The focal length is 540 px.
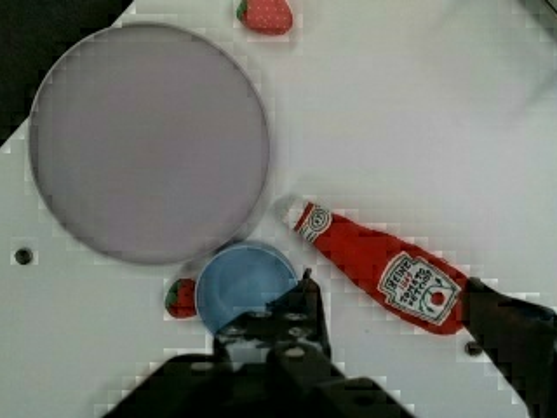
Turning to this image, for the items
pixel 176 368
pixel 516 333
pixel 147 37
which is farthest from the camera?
pixel 147 37

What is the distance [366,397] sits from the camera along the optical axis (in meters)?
0.09

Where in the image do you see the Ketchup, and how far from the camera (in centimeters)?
(383, 265), 51.6 centimeters

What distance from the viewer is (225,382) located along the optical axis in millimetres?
106

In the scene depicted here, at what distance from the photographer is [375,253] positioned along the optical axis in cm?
52.1

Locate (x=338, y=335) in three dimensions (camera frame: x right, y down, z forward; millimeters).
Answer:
(63, 133, 564)

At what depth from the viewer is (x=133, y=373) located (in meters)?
0.57

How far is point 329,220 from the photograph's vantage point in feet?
1.77

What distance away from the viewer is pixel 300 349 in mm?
113

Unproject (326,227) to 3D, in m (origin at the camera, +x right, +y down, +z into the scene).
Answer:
(0.048, 0.018, 0.535)

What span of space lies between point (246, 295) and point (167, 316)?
0.09 meters

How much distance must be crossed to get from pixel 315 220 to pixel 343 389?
1.492 feet

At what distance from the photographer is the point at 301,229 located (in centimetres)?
55.7

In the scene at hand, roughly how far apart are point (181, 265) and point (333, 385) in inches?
19.23

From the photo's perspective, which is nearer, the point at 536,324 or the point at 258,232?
the point at 536,324

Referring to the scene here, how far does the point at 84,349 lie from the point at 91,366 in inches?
0.78

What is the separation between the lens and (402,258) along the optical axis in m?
0.51

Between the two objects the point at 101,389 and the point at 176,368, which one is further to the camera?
the point at 101,389
